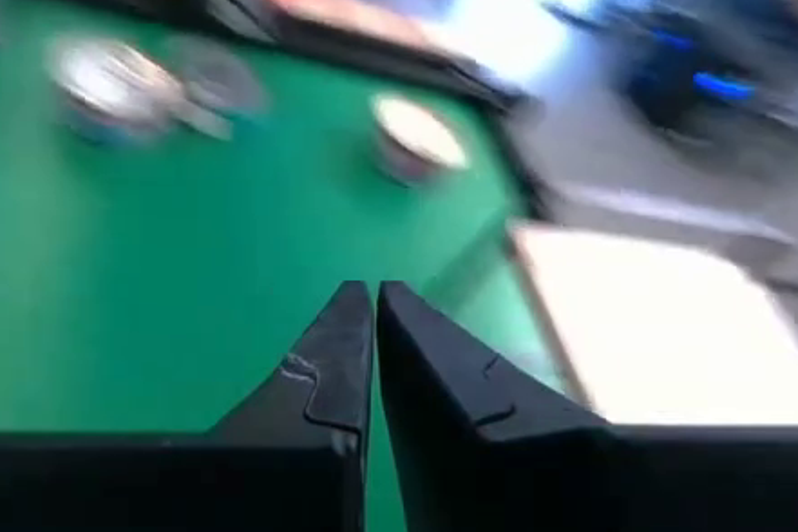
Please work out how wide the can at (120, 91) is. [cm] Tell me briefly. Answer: About 10 centimeters across.
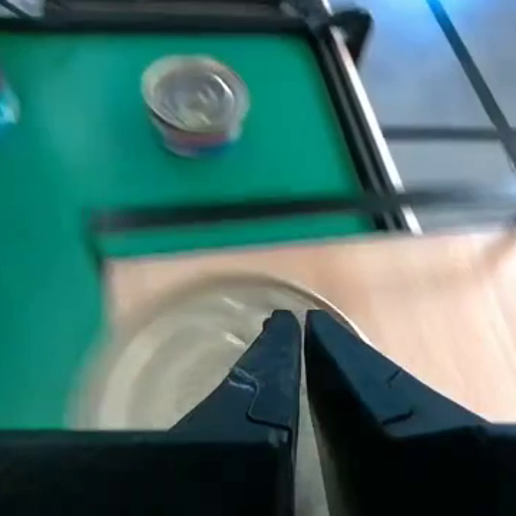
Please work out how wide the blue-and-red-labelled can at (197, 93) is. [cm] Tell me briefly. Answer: About 8 centimeters across.
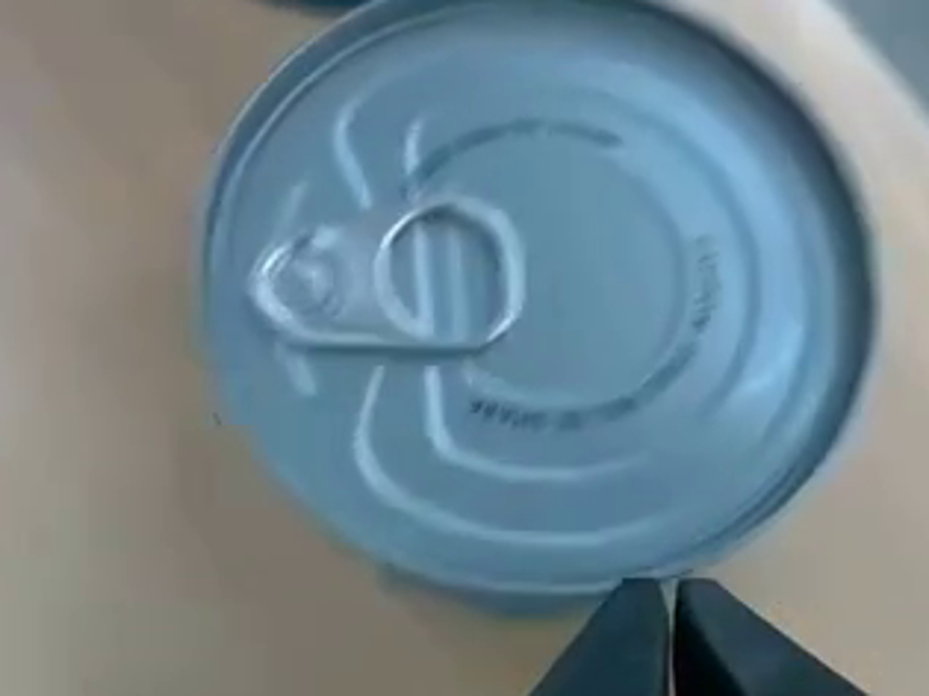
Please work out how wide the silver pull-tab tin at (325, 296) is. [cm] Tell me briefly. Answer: About 2 centimeters across.
